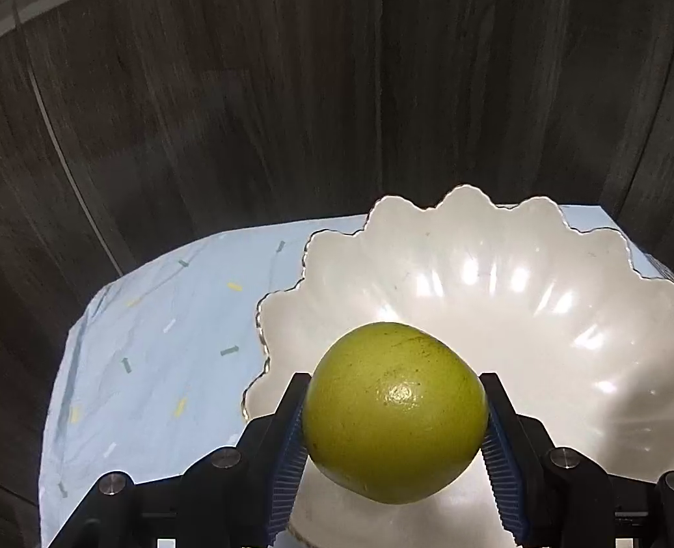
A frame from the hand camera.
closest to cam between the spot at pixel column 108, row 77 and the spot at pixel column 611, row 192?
the spot at pixel column 108, row 77
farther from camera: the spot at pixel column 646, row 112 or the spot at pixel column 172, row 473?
the spot at pixel column 646, row 112
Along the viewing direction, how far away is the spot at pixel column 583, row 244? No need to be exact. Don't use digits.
two hundred fifty-six millimetres
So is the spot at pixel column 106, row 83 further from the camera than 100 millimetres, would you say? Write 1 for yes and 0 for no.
1
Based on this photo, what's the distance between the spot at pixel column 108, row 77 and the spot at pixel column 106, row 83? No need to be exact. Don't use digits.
six millimetres
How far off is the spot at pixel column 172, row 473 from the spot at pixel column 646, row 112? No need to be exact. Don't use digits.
five hundred nine millimetres
